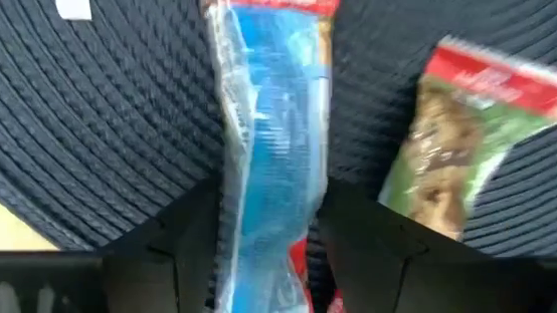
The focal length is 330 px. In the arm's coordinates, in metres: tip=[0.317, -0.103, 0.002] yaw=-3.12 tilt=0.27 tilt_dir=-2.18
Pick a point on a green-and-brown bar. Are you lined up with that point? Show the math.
Green-and-brown bar: pixel (460, 142)
Going straight down, the gripper lands at: (270, 192)
Gap right in the picture ≈ 0.059 m
Gap up in the picture ≈ 0.018 m
Picture right, in the arm's axes = (cos(yaw), sin(yaw)) = (cos(-3.12), sin(-3.12)) = (-1.000, -0.022)
Picture up, in the arm's axes = (-sin(yaw), cos(yaw)) = (0.022, -1.000)
Move = gap right * picture right + gap up * picture up = 0.059 * (-1.000, -0.022) + 0.018 * (0.022, -1.000) = (-0.059, -0.019) m
Target = tip + move = (0.317, -0.103) + (-0.059, -0.019) = (0.258, -0.122) m
Distance to move = sqrt((-0.059)^2 + (-0.019)^2) = 0.062 m
Lined up (within 0.02 m)? 0.062 >= 0.02, so no
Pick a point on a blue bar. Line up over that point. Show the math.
Blue bar: pixel (274, 123)
Going straight down, the gripper lands at: (270, 192)
Gap right in the picture ≈ -0.003 m
Gap up in the picture ≈ 0.025 m
Picture right, in the arm's axes = (cos(yaw), sin(yaw)) = (cos(-3.12), sin(-3.12)) = (-1.000, -0.022)
Picture up, in the arm's axes = (-sin(yaw), cos(yaw)) = (0.022, -1.000)
Move = gap right * picture right + gap up * picture up = -0.003 * (-1.000, -0.022) + 0.025 * (0.022, -1.000) = (0.004, -0.025) m
Target = tip + move = (0.317, -0.103) + (0.004, -0.025) = (0.321, -0.128) m
Distance to move = sqrt(0.004^2 + (-0.025)^2) = 0.025 m
Lined up to begin with (within 0.02 m)? 0.025 >= 0.02, so no
